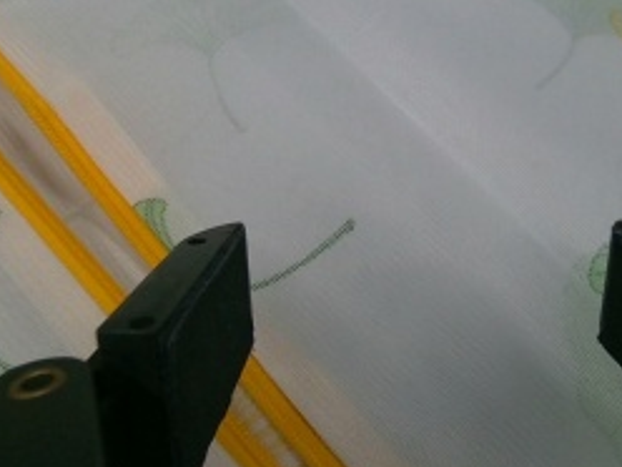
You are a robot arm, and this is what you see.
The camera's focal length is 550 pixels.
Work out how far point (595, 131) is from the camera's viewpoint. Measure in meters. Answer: 0.149 m
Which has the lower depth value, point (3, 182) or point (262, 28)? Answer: point (3, 182)
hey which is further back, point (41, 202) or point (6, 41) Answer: point (6, 41)
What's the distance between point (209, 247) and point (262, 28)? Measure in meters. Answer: 0.097 m
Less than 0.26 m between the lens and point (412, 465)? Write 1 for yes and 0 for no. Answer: 1
